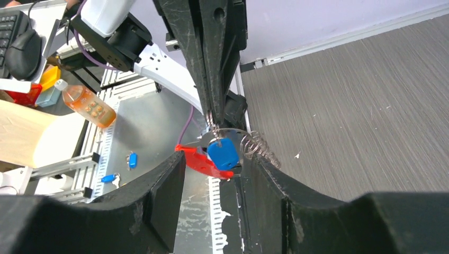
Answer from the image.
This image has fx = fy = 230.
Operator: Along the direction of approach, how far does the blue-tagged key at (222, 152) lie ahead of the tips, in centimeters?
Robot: The remaining forward travel before the fingers are even with the blue-tagged key at (222, 152) is 2.2 centimeters.
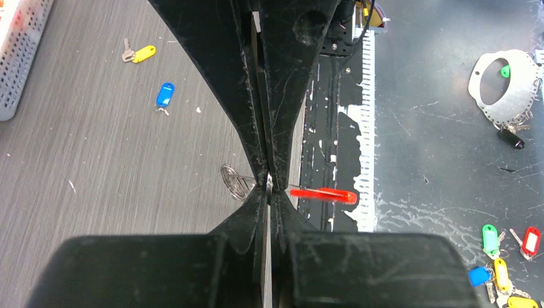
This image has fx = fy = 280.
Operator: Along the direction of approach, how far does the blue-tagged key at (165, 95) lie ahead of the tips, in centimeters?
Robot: The remaining forward travel before the fingers are even with the blue-tagged key at (165, 95) is 32.0 centimeters.
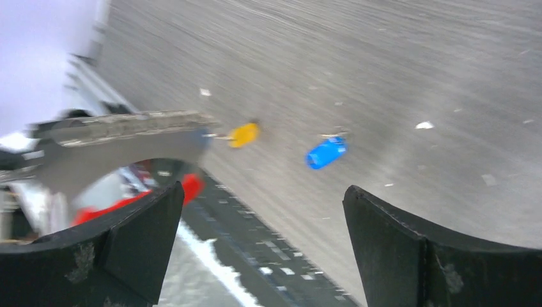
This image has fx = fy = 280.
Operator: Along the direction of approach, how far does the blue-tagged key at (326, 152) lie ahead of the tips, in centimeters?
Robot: The remaining forward travel before the fingers are even with the blue-tagged key at (326, 152) is 10.9 centimeters.
